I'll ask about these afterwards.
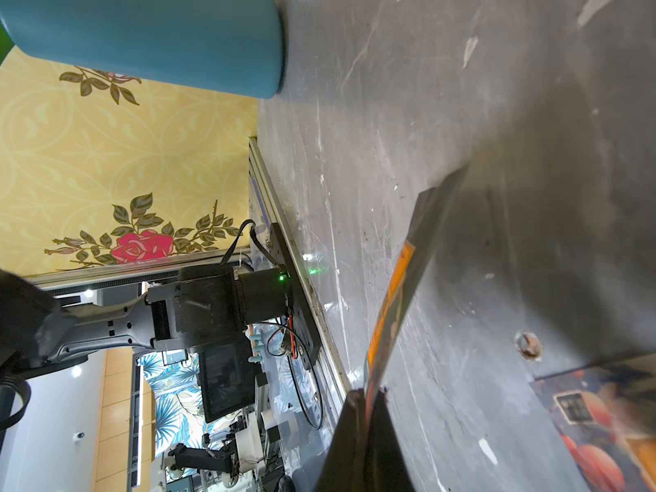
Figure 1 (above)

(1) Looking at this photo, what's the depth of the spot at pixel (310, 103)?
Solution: 10.4 in.
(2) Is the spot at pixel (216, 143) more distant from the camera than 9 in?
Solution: Yep.
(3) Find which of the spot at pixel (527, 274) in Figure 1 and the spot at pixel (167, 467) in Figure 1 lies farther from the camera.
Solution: The spot at pixel (167, 467) in Figure 1.
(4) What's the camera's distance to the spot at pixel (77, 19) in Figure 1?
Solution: 9.7 in.
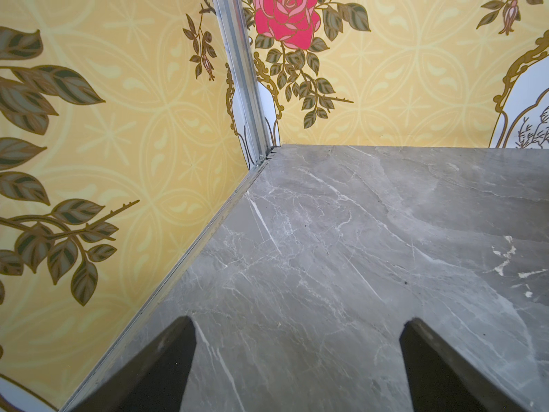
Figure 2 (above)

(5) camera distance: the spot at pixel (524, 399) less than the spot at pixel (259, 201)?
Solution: Yep.
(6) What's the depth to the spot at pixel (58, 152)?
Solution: 10.0 in.
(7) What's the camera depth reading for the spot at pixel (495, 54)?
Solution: 12.8 in.
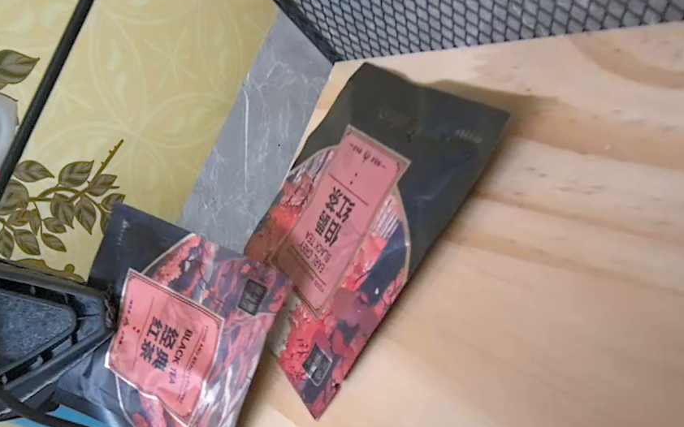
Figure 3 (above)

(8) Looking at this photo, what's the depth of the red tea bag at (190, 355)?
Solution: 6.6 in.
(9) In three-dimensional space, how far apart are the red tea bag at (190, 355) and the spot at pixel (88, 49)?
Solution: 21.5 in.
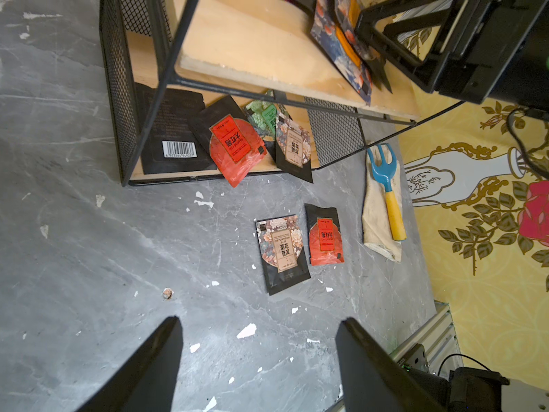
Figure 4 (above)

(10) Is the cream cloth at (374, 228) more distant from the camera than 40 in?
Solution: Nope.
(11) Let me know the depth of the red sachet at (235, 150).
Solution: 11.0 in.
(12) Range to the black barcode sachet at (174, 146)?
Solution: 9.3 in.
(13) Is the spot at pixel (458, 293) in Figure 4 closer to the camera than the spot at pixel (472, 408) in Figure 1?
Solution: Nope.
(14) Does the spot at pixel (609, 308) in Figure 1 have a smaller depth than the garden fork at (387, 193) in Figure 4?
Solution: Yep.
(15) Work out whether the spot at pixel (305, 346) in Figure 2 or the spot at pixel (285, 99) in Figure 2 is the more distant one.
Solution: The spot at pixel (285, 99) in Figure 2.
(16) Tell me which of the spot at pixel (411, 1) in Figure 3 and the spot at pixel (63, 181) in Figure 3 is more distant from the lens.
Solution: The spot at pixel (63, 181) in Figure 3.
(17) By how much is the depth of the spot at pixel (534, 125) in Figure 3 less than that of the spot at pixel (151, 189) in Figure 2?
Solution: 8.0 in.
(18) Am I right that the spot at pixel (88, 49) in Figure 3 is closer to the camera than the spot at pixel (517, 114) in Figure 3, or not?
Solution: Nope.
